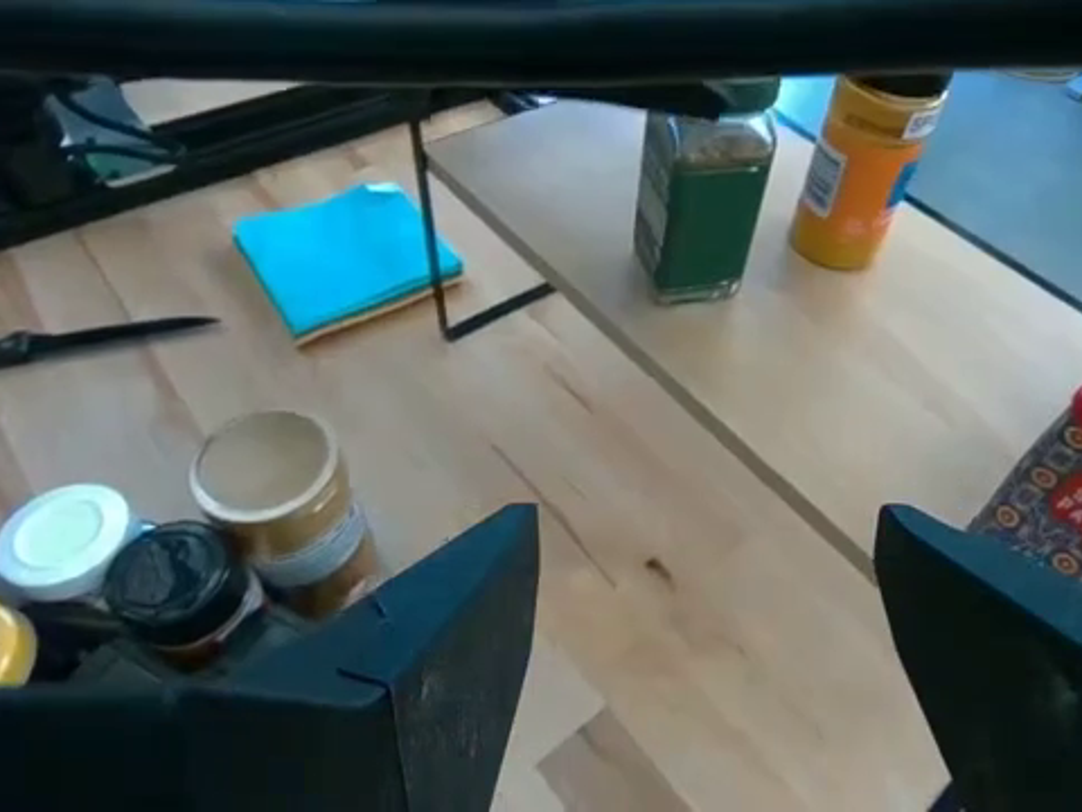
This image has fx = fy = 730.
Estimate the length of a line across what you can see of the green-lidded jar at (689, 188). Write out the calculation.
True size ≈ 5.3 cm
Edge pixels: (641, 183), (762, 196)
Size in the image = √((762 − 641)² + (196 − 183)²) = 122 px
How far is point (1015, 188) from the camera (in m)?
2.217
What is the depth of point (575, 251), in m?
0.354
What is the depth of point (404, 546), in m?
0.407
